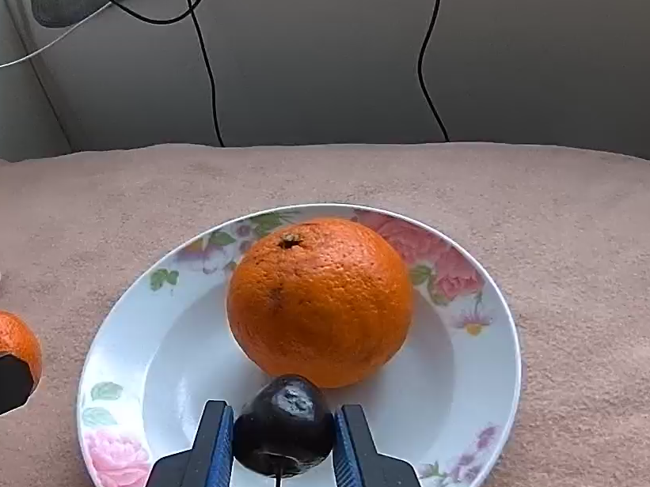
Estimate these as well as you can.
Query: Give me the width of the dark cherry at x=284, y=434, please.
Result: roughly 1.0 in
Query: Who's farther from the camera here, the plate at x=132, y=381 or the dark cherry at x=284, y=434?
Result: the plate
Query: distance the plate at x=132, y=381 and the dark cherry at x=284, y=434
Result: It's about 4.6 in.
